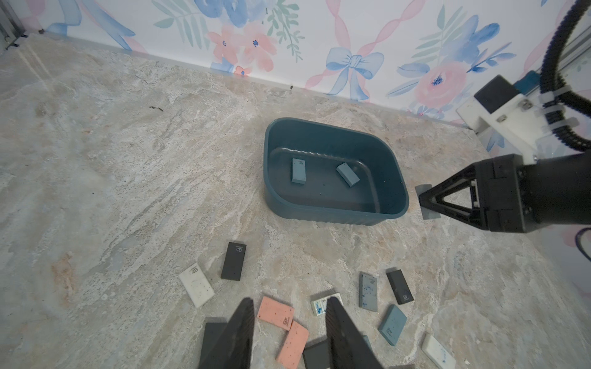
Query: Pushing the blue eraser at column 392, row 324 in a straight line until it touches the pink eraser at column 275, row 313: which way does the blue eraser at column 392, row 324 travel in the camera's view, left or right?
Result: left
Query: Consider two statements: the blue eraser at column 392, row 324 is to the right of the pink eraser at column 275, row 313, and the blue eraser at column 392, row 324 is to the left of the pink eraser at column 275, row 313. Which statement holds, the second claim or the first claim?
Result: the first claim
